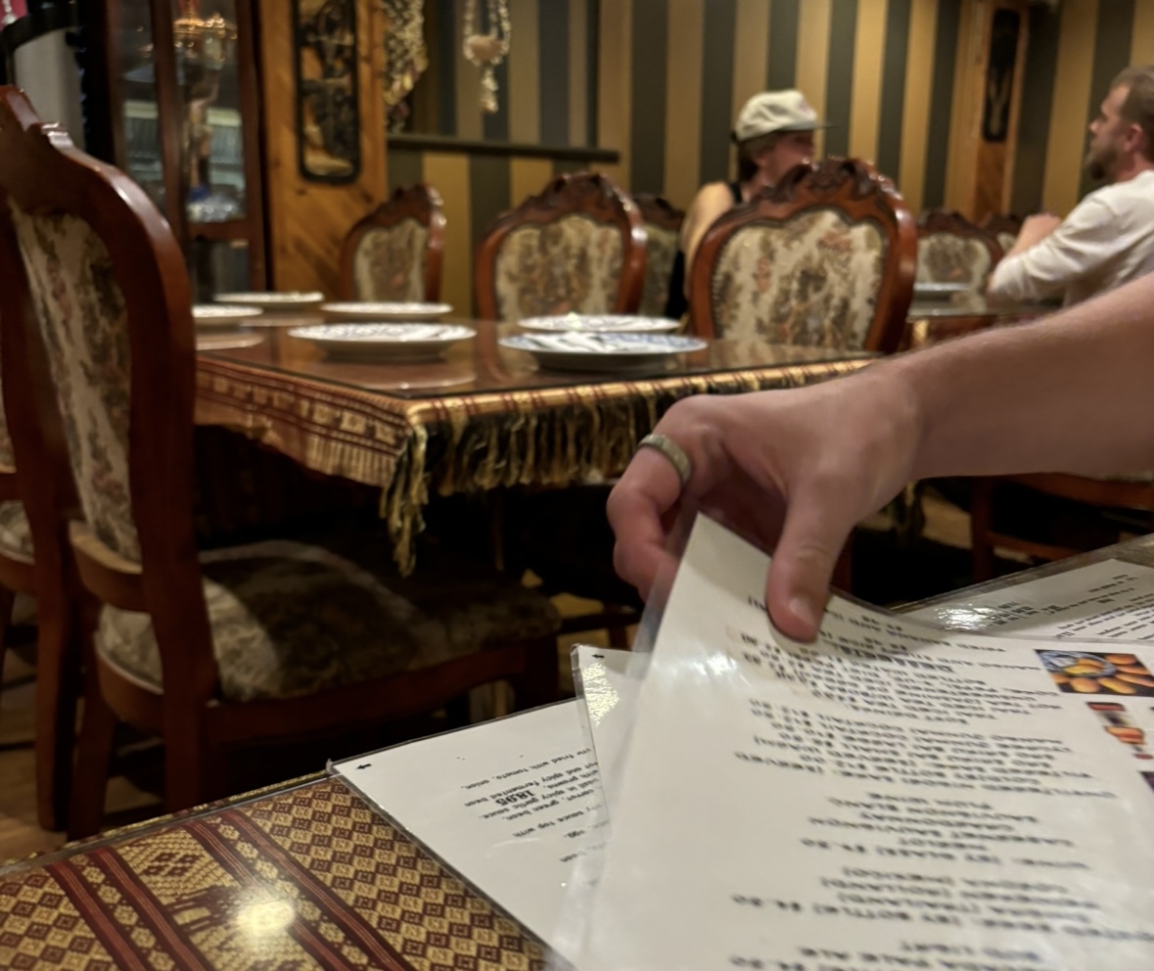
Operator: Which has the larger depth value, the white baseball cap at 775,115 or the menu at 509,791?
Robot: the white baseball cap
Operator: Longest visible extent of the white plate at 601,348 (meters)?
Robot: approximately 0.23 m
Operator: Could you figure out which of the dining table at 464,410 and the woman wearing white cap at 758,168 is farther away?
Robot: the woman wearing white cap
